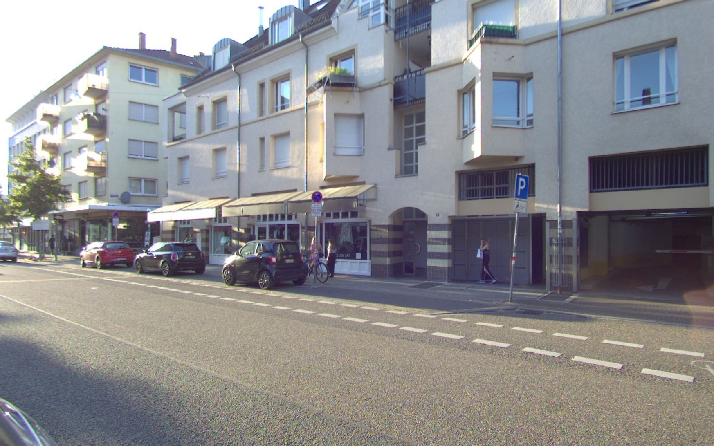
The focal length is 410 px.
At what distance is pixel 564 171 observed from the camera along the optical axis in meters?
11.8

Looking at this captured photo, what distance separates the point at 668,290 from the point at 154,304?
14.1 m

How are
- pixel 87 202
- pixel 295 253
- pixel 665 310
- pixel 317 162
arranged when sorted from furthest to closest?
pixel 87 202 → pixel 317 162 → pixel 295 253 → pixel 665 310

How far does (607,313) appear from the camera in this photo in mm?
8842

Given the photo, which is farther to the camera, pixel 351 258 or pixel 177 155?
pixel 177 155

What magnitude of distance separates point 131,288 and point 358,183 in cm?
898

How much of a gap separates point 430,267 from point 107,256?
54.6 ft

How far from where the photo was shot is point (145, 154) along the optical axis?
34.5 meters

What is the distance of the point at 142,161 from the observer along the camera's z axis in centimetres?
3426

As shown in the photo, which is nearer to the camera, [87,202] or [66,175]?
[87,202]

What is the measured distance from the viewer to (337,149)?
1676 centimetres

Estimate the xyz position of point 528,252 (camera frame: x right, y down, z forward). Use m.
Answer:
(5.77, 0.96, 13.72)

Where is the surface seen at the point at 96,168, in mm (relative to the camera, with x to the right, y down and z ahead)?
(-20744, -4196, 32534)

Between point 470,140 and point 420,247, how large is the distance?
15.8 ft

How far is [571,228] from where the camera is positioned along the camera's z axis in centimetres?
1166

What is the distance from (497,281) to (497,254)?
1103mm

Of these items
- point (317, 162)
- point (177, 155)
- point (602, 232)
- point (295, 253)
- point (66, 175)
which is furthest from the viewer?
point (66, 175)

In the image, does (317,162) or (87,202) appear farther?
(87,202)

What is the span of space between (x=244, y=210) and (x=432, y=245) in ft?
30.6

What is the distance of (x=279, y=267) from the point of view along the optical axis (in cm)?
1286

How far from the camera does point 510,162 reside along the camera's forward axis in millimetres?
12825

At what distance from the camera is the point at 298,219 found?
18.7 m

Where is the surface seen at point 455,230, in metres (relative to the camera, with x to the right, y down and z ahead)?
(3.72, 0.28, 15.43)
